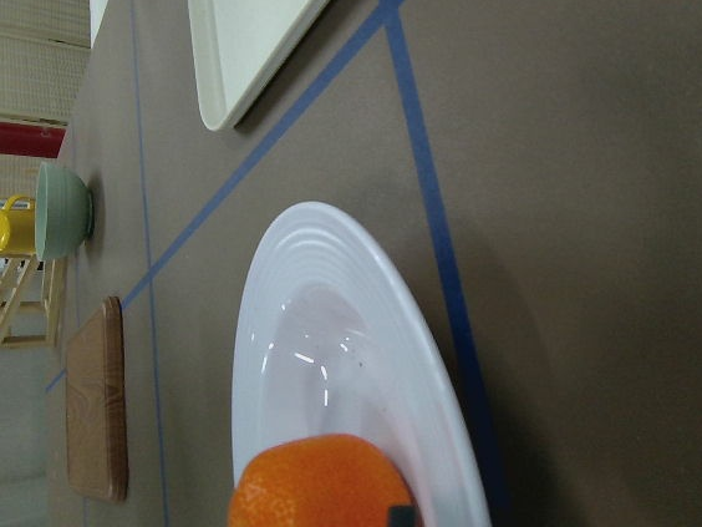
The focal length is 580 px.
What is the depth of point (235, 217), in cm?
38.0
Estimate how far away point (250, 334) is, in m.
0.280
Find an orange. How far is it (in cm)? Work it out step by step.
Position in the image: (332, 480)
Edge pixels: (240, 480), (402, 480)
Size in the image = 402 - 240 = 162 px
Actual size ≈ 5.3 cm
Distance from the camera = focal length × actual size / size in the image = 580 × 5.3 / 162 = 19.0 cm
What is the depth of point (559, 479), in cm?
17.2
